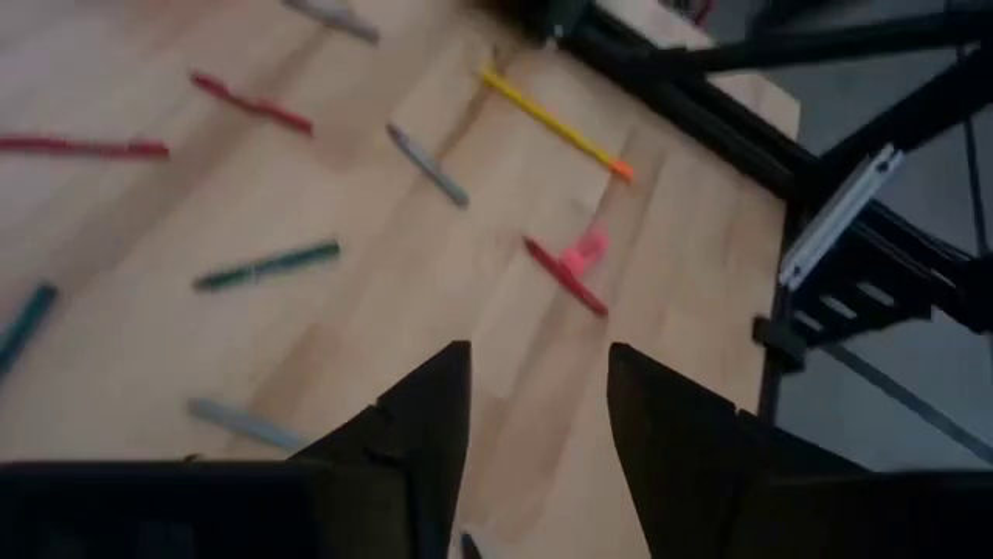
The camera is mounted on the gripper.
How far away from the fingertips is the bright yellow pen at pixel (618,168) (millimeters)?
approx. 395 millimeters
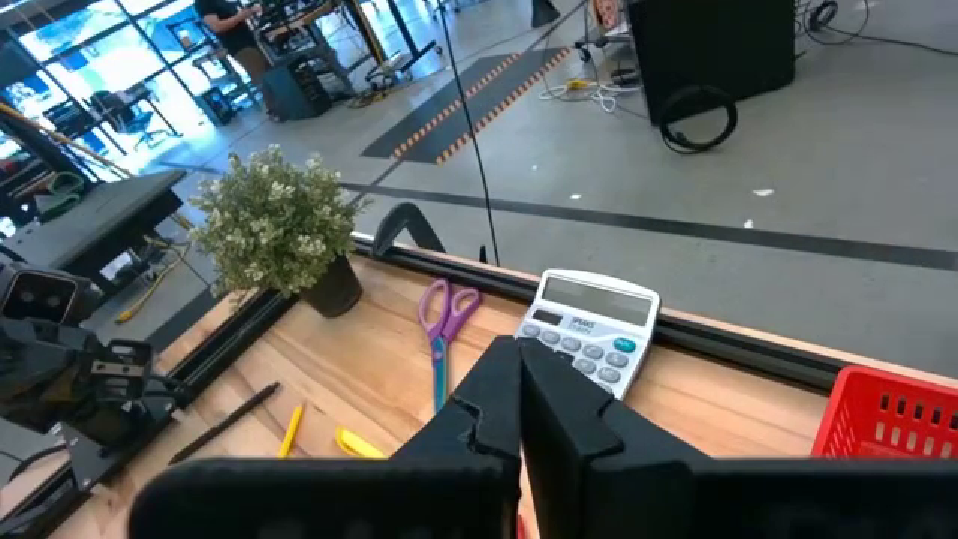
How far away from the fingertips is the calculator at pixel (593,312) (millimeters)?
approx. 326 millimeters
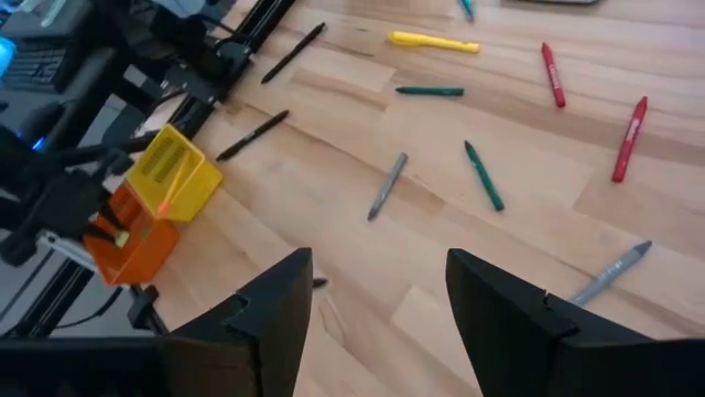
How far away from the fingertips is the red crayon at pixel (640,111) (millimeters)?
approx. 345 millimeters
